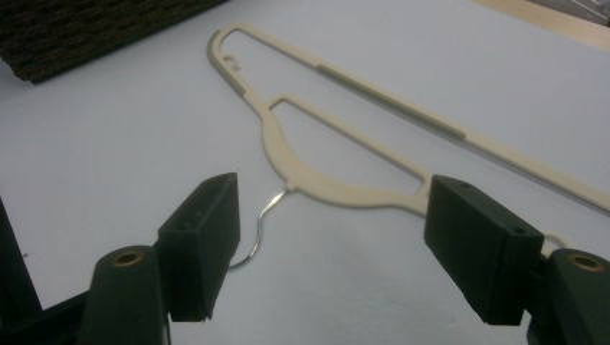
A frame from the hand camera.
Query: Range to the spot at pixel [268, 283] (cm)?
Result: 18.8
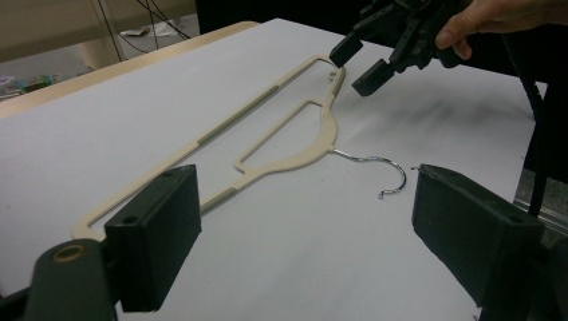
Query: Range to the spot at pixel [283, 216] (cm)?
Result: 24.6
